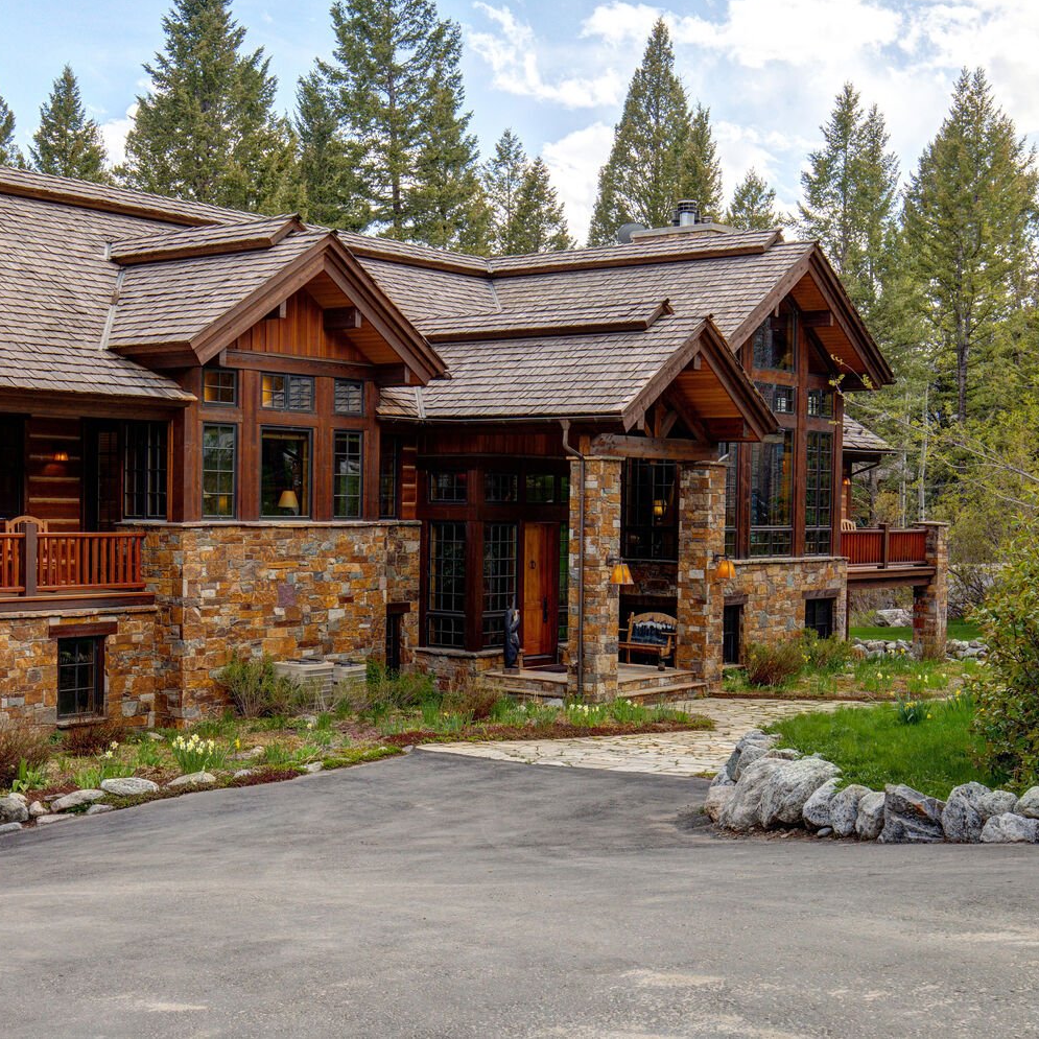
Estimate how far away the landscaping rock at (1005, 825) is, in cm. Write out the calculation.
Endpoints: (981, 831), (1037, 831)
True span ≈ 43.3 cm
Span in the image = 1037 - 981 = 56 px
Focal length ≈ 1420 px
Depth = focal length · true span / span in the image = 1420 · 43.3 / 56 = 1098.0 cm
